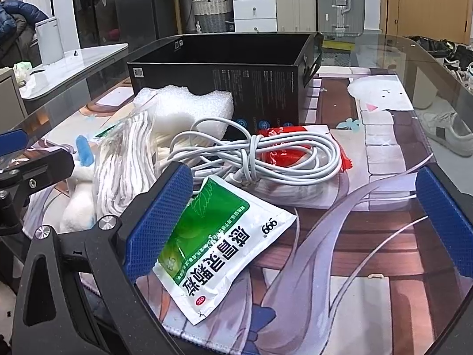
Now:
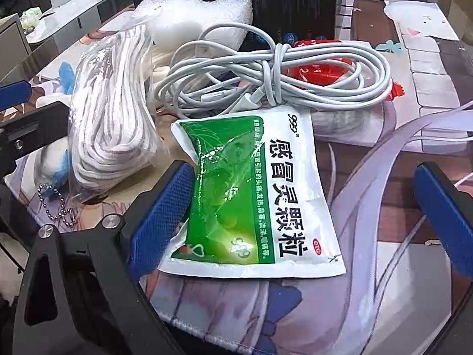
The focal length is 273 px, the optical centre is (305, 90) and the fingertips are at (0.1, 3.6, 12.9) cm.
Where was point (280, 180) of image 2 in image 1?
[255, 235]
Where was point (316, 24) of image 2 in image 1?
[284, 113]
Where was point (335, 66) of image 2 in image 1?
[297, 150]
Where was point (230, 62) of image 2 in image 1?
[217, 150]
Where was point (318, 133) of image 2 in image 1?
[287, 201]
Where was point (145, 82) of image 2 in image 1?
[151, 157]
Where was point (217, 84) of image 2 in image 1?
[207, 163]
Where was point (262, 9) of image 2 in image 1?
[240, 102]
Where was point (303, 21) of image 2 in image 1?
[273, 112]
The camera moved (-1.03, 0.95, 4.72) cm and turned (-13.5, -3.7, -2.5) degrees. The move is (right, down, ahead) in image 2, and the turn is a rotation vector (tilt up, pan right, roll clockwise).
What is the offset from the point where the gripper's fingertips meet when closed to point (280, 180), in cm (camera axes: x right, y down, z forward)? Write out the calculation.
Match in image 1: (255, 235)
Lens distortion: too large to triangulate
Estimated depth ~ 10.3 cm
Right of the camera = (x - centre x) * depth / focal length = (280 - 305) * 10.3 / 273 = -0.9 cm
Down from the camera = (y - centre y) * depth / focal length = (180 - 90) * 10.3 / 273 = 3.4 cm
Offset = (right, down, depth) - fingertips = (-0.9, 3.4, 10.3) - (0.1, 3.6, 12.9) = (-1.0, -0.2, -2.6) cm
Is that point where the fingertips would close? maybe
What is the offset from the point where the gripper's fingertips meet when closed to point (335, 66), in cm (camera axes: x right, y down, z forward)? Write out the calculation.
Match in image 1: (297, 150)
Lens distortion: small
Without the rotation = (297, 150) rotated by (13.5, 3.7, 2.5) degrees = (314, 85)
Parallax in x = 314 - 335 = -21 px
Pixels from centre = 314 - 305 = 9 px
Depth = (focal length * move right - pixels from centre * move ahead) / parallax = (273 * (-1.03) - 9 * 4.72) / (-21) = (-281.19 - 42.48) / (-21) = -323.67 / (-21) = 15.4 cm
Right of the camera = (x - centre x) * depth / focal length = (335 - 305) * 15.4 / 273 = 1.7 cm
Down from the camera = (y - centre y) * depth / focal length = (66 - 90) * 15.4 / 273 = -1.4 cm
Offset = (right, down, depth) - fingertips = (1.7, -1.4, 15.4) - (0.1, 3.6, 12.9) = (1.6, -5.0, 2.5) cm
Is that point where the fingertips would close? no
